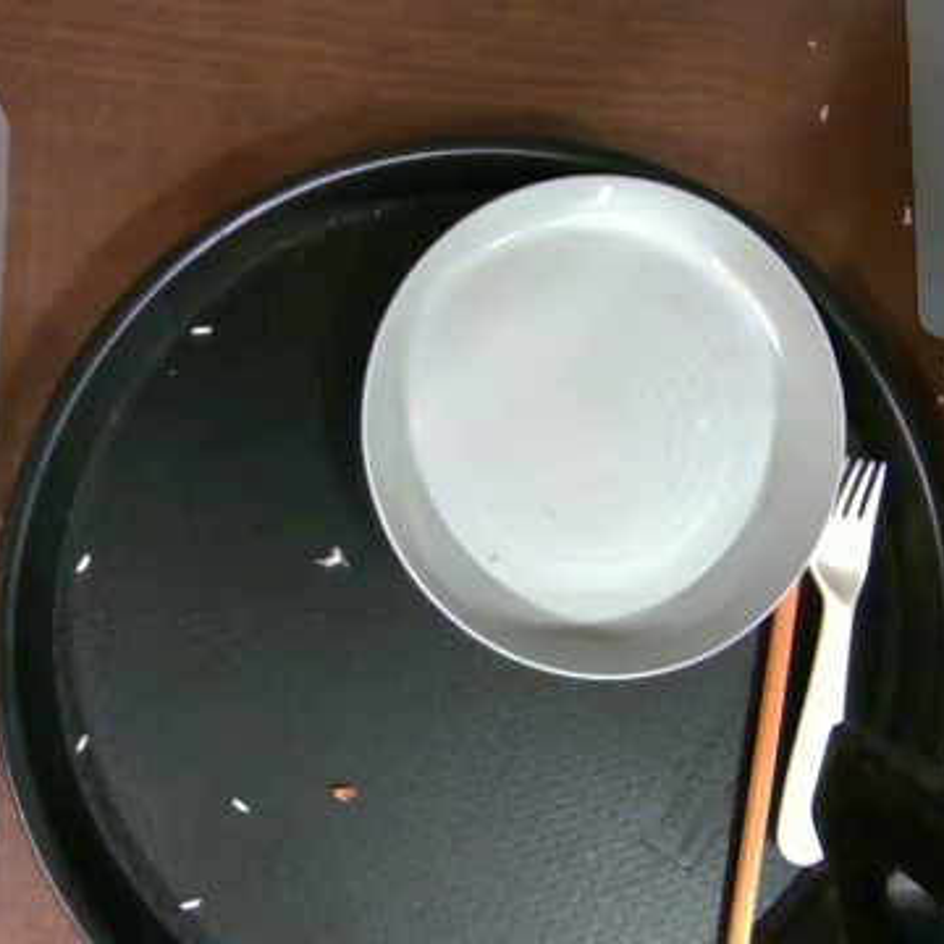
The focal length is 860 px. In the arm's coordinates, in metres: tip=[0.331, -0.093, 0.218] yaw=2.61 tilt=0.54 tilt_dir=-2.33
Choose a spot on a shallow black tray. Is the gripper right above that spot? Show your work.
Shallow black tray: pixel (260, 677)
Where the gripper would land: (325, 605)
Gap right in the image: about -0.023 m
Gap up in the image: about -0.026 m
Image right, in the arm's axes = (cos(yaw), sin(yaw)) = (cos(2.61), sin(2.61)) = (-0.862, 0.507)
Image up, in the arm's axes = (-sin(yaw), cos(yaw)) = (-0.507, -0.862)
Move = gap right * image right + gap up * image up = -0.023 * (-0.862, 0.507) + (-0.026) * (-0.507, -0.862) = (0.033, 0.011) m
New position = tip + move = (0.331, -0.093) + (0.033, 0.011) = (0.364, -0.082) m
Length of the move = sqrt(0.033^2 + 0.011^2) = 0.035 m
Lined up (within 0.02 m)? 0.035 >= 0.02, so no
